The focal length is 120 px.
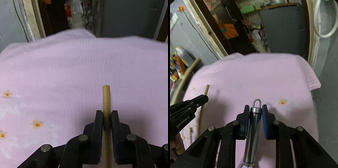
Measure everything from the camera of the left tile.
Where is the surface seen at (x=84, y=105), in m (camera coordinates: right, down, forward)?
(0.000, 0.029, 0.161)

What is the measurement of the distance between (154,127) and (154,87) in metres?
0.07

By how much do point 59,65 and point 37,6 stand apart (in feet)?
1.34

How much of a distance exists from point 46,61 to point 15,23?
15.49 inches

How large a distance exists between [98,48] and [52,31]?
546mm

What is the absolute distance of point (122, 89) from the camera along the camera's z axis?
17.0 centimetres

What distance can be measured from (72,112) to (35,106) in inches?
2.20

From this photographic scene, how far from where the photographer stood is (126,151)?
6.8 centimetres

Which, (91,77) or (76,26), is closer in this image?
(91,77)

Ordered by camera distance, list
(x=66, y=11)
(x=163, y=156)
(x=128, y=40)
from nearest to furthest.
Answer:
(x=163, y=156), (x=128, y=40), (x=66, y=11)

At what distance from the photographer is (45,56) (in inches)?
8.21

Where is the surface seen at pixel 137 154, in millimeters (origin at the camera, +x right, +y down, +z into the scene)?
(30, 43, 58)

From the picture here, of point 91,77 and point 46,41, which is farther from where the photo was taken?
point 46,41

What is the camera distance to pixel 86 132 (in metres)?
0.09

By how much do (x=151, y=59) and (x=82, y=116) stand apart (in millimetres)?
158

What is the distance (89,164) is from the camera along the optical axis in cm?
12.0

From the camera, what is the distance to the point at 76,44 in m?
0.22

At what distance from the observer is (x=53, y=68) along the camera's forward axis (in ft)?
0.64

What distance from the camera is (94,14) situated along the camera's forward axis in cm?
108.8

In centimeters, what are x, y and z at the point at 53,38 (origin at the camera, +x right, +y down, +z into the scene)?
(-7.3, -10.4, 26.3)

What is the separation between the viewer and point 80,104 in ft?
0.53

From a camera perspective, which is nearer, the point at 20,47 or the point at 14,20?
the point at 20,47

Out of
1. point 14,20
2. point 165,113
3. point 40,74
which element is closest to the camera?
point 165,113
